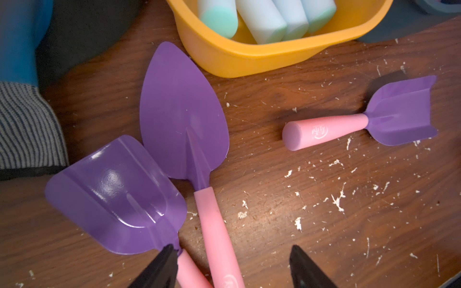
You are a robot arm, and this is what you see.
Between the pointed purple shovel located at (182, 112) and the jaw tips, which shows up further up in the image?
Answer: the pointed purple shovel located at (182, 112)
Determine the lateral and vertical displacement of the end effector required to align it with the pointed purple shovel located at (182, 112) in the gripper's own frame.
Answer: 1.6 inches left; 2.2 inches up
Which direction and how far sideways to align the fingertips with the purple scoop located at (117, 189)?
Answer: 3.4 inches left
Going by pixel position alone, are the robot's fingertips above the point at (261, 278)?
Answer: yes
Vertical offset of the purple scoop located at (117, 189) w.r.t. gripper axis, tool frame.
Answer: 0.4 inches up
